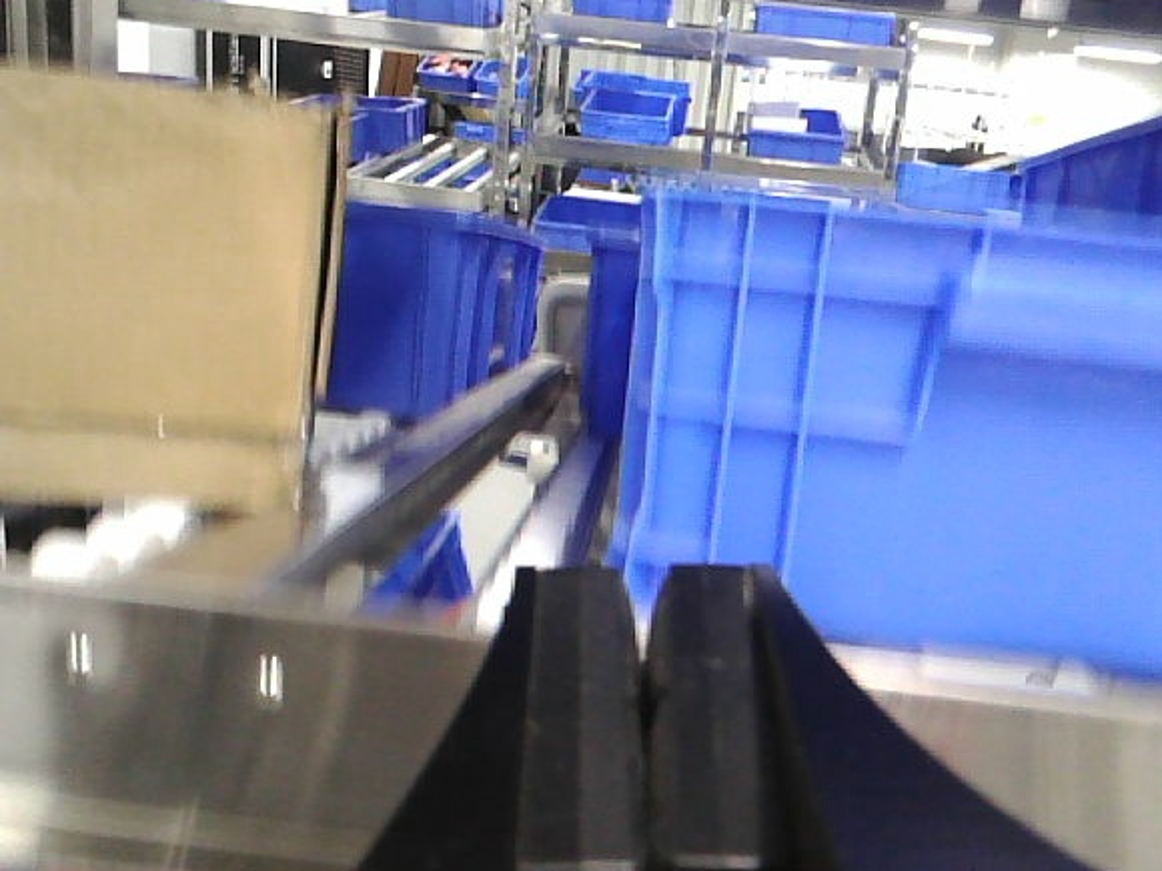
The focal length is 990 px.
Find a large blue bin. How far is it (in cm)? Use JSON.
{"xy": [990, 435], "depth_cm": 34.9}
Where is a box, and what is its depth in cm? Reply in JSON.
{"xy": [167, 209], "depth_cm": 43.7}
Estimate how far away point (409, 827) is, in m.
0.071
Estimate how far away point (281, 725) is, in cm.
29.5
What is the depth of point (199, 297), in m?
0.443
